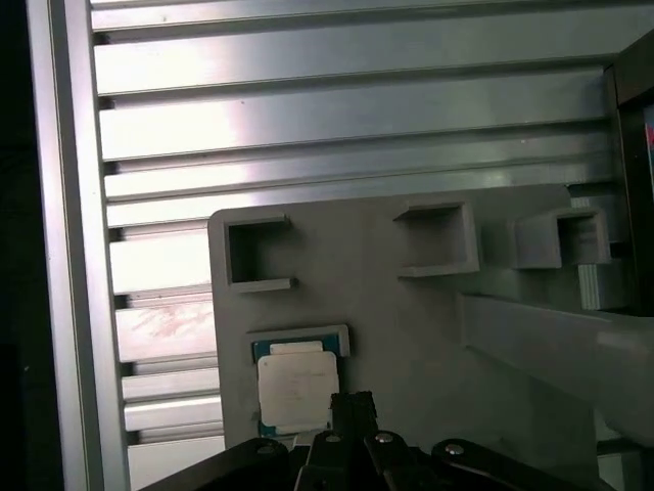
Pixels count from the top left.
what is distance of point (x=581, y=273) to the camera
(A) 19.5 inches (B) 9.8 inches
(B)
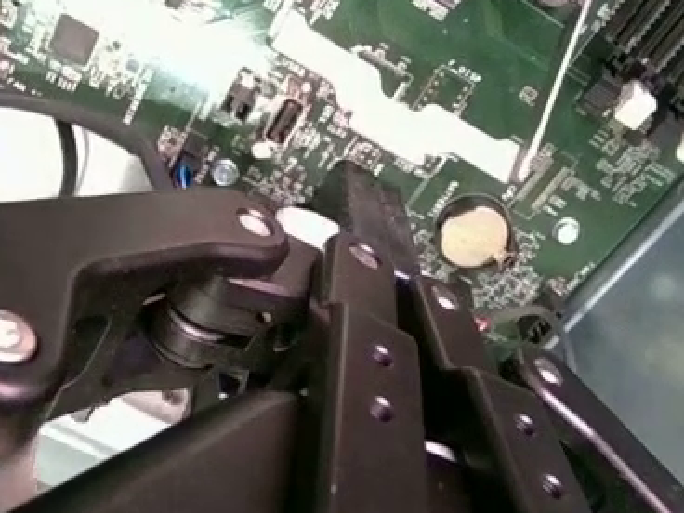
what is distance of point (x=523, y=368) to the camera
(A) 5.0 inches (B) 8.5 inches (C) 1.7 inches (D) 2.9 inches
(A)
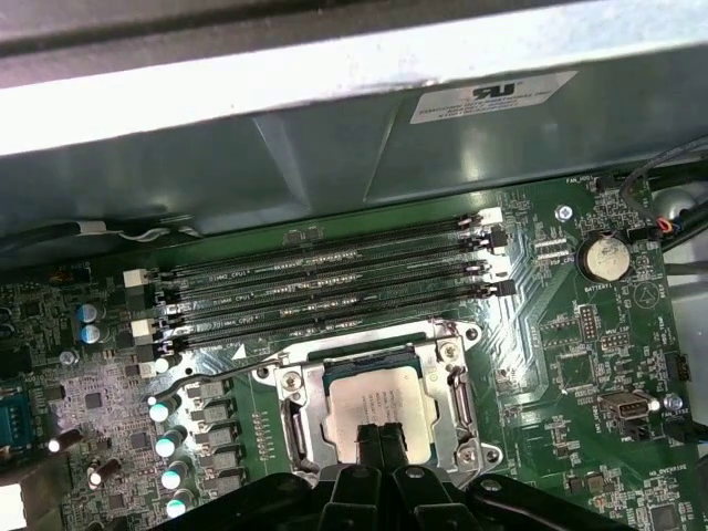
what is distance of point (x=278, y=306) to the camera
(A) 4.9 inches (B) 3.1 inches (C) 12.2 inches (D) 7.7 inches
(D)
